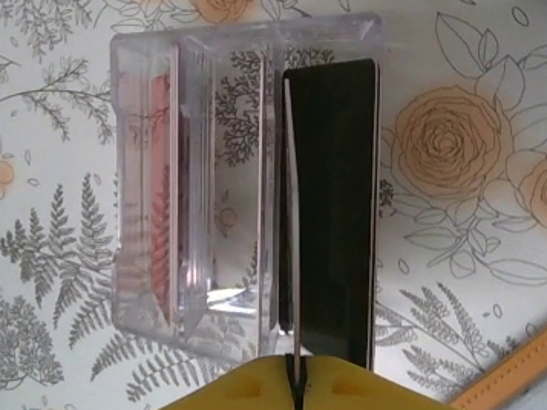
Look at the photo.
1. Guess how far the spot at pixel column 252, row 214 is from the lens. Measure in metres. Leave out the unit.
0.24
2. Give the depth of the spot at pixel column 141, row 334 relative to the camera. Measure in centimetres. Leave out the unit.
26
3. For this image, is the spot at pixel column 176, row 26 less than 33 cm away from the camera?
yes
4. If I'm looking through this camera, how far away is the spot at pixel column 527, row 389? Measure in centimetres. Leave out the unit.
19
